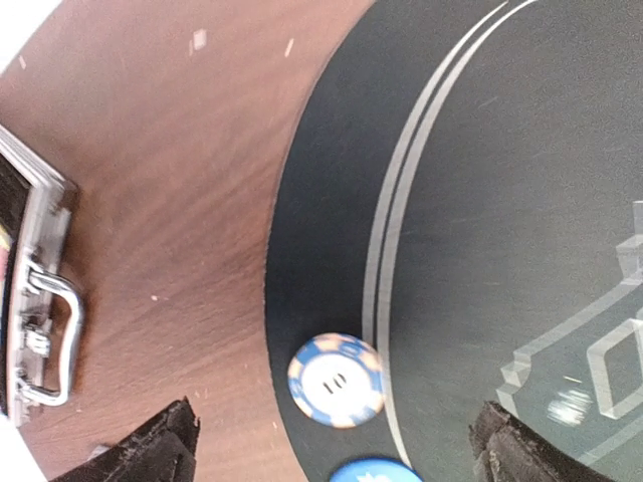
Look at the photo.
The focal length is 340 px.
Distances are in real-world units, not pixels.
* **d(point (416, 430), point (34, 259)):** 23 cm.
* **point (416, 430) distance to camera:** 14 cm.
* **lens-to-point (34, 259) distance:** 15 cm.
